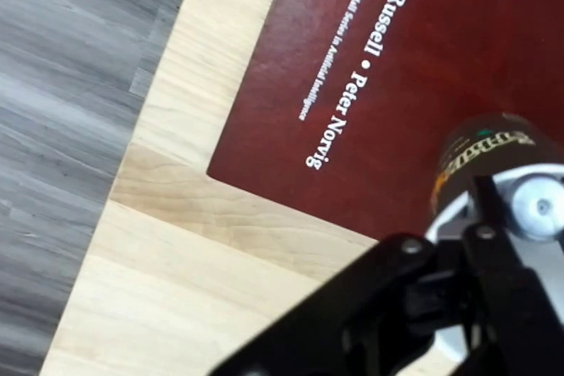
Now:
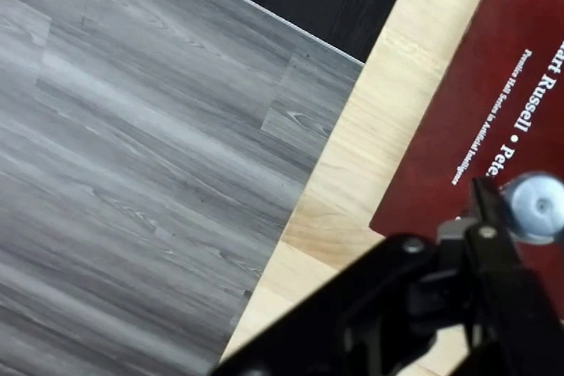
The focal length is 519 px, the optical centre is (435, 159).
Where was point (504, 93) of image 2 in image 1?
[350, 11]
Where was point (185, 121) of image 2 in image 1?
[34, 85]
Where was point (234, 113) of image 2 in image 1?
[95, 74]
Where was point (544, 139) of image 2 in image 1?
[399, 65]
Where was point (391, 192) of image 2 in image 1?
[229, 132]
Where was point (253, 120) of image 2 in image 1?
[119, 81]
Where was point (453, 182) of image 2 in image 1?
[301, 117]
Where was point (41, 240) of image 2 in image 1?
out of view
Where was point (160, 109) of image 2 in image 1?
[0, 71]
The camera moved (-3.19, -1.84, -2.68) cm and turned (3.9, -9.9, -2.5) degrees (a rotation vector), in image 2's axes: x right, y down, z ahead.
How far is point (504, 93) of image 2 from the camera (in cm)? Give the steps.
Same point in image 1: (350, 11)
Lens distortion: small
Corrected for the turn = (350, 11) rotated by (-3.9, 9.9, 2.5) degrees = (447, 49)
Disparity in x = 447 - 504 = -57 px
Pixels from centre = 447 - 435 = 12 px
Depth = (focal length * move right - pixels from centre * move ahead) / disparity = (519 * (-3.19) - 12 * (-2.68)) / (-57) = (-1655.61 - (-32.16)) / (-57) = -1623.45 / (-57) = 28.5 cm
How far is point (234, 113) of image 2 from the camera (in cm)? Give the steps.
Same point in image 1: (95, 74)
Lens distortion: small
Corrected for the turn = (95, 74) rotated by (-3.9, 9.9, 2.5) degrees = (216, 104)
Disparity in x = 216 - 234 = -18 px
Pixels from centre = 216 - 435 = -219 px
Depth = (focal length * move right - pixels from centre * move ahead) / disparity = (519 * (-3.19) - (-219) * (-2.68)) / (-18) = (-1655.61 - 586.92) / (-18) = -2242.53 / (-18) = 124.6 cm
